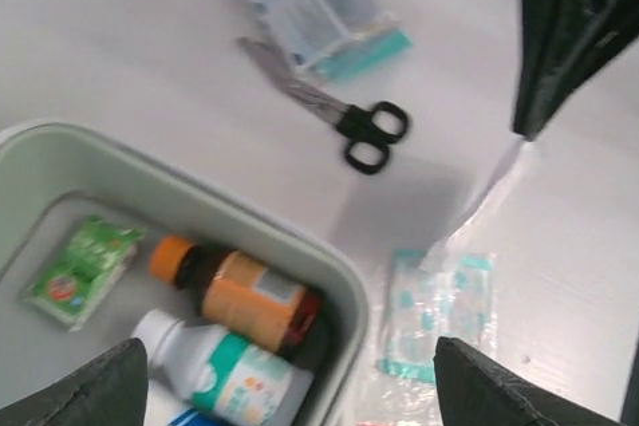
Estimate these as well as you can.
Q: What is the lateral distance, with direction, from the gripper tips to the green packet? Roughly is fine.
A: 13 centimeters to the left
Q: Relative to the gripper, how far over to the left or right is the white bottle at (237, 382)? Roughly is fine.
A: 3 centimeters to the left
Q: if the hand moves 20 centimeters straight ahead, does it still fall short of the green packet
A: no
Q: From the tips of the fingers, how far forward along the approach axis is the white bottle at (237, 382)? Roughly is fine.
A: 7 centimeters
